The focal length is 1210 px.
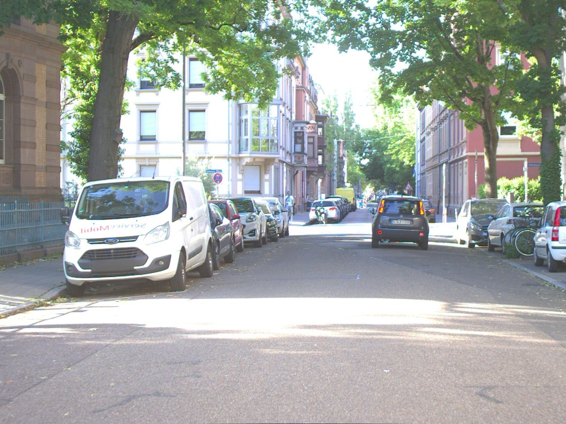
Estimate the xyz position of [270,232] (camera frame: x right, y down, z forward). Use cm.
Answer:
(-37, 60, 3610)

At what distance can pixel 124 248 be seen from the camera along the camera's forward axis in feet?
64.2

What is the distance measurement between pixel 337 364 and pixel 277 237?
28.3m

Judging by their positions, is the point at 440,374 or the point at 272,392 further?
the point at 440,374

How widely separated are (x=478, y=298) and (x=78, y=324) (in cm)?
634

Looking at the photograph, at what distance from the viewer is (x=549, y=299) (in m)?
18.6

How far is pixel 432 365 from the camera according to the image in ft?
35.3

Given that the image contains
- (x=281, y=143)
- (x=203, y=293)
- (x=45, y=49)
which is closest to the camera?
(x=203, y=293)

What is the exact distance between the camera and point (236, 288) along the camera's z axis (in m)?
20.2

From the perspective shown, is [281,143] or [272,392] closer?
[272,392]

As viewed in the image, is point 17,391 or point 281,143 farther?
point 281,143

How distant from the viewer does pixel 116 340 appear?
13037mm

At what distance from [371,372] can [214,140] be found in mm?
65650

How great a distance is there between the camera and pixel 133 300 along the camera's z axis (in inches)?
720

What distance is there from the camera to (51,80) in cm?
4174

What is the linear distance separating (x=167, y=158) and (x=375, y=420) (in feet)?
226

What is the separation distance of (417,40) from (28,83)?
1363cm

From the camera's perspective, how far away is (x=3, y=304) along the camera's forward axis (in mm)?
17673

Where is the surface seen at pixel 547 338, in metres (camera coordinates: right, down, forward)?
(2.87, 1.37, 13.13)

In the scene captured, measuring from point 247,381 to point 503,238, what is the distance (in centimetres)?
2621

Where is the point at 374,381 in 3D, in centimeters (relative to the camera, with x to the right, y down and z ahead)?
(74, 136, 976)

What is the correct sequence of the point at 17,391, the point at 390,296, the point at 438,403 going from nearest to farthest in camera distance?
the point at 438,403
the point at 17,391
the point at 390,296

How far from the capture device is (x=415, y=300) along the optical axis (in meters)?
17.4
